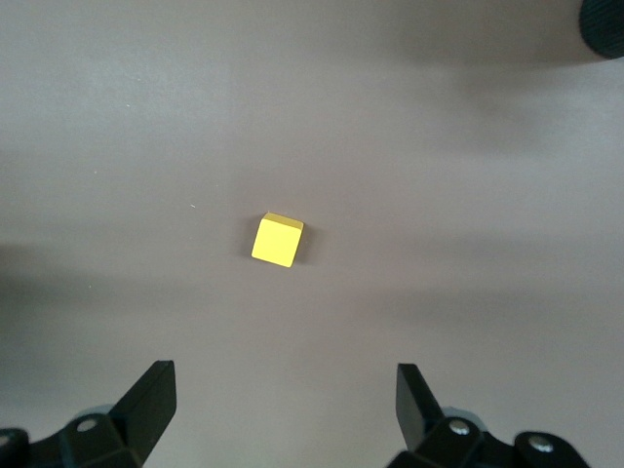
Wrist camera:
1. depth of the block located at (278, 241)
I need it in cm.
Roughly 44.8 centimeters.
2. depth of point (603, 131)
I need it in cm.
Roughly 45.7 centimeters.
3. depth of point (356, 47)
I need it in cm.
Roughly 44.3 centimeters.
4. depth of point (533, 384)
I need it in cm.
Roughly 53.4 centimeters.
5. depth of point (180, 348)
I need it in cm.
Roughly 53.6 centimeters.
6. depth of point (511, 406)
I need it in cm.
Roughly 54.3 centimeters.
